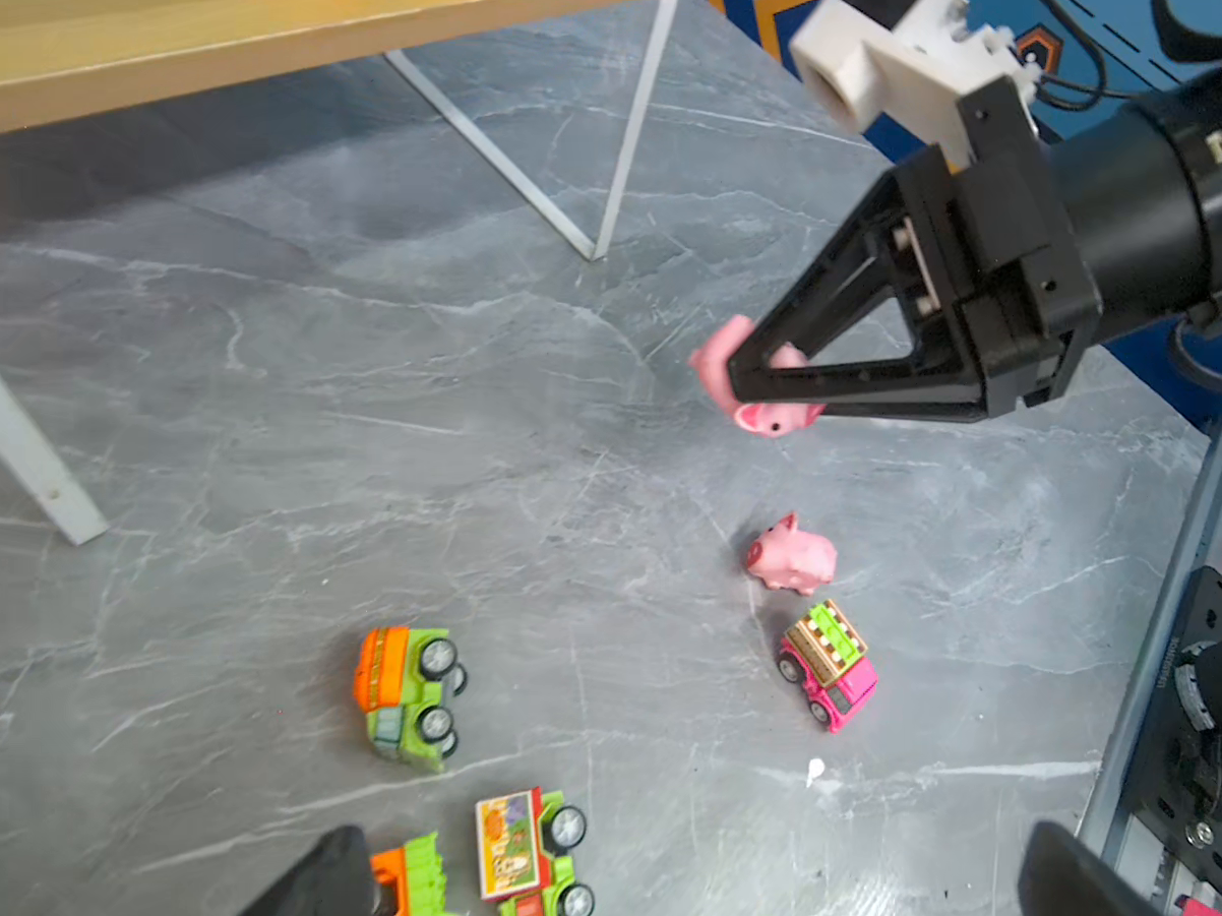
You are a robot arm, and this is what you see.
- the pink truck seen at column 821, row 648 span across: 4.5 centimeters
